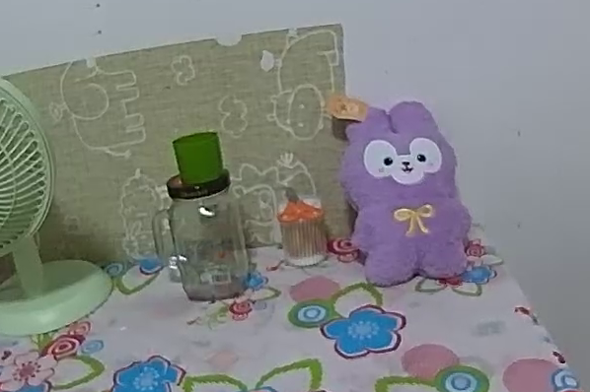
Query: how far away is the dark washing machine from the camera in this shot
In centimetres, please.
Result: I don't see any dark washing machine in this image.
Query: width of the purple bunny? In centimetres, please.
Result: ~13.3 cm
